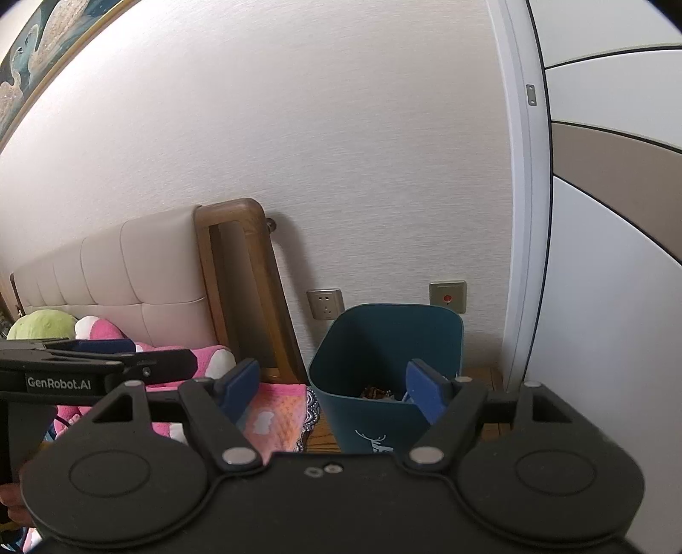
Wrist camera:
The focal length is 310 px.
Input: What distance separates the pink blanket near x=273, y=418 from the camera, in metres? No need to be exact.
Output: 0.72 m.
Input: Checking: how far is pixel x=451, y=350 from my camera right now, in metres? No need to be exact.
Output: 0.52 m.
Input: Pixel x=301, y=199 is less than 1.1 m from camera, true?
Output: Yes.
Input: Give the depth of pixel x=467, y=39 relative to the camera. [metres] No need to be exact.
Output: 0.41 m.
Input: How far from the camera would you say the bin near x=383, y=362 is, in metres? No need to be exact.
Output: 0.63 m.
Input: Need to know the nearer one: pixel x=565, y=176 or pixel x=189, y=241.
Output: Pixel x=565, y=176.
